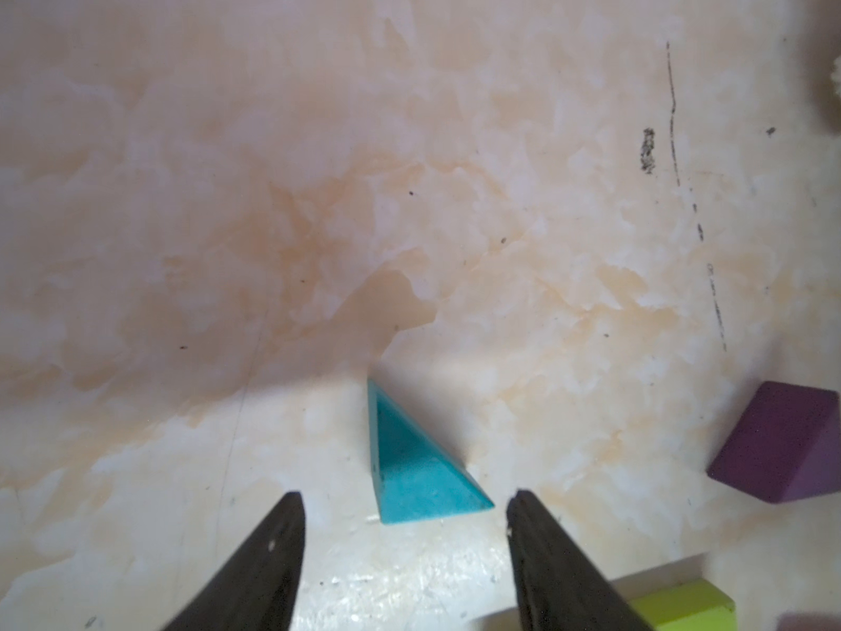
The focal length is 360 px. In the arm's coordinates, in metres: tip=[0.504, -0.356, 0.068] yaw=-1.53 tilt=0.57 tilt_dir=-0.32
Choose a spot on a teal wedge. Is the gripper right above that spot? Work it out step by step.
Teal wedge: at (420, 469)
Going straight down, the gripper lands at: (392, 481)
Gap right in the image ≈ 0.009 m
Gap up in the image ≈ 0.003 m
Image right, in the arm's axes = (cos(yaw), sin(yaw)) = (cos(-1.53), sin(-1.53)) = (0.041, -0.999)
Image up, in the arm's axes = (-sin(yaw), cos(yaw)) = (0.999, 0.041)
Move = gap right * image right + gap up * image up = 0.009 * (0.041, -0.999) + 0.003 * (0.999, 0.041) = (0.003, -0.009) m
Target = tip + move = (0.504, -0.356) + (0.003, -0.009) = (0.507, -0.365) m
Distance to move = sqrt(0.003^2 + (-0.009)^2) = 0.009 m
Lined up (within 0.02 m)? 0.009 < 0.02, so yes
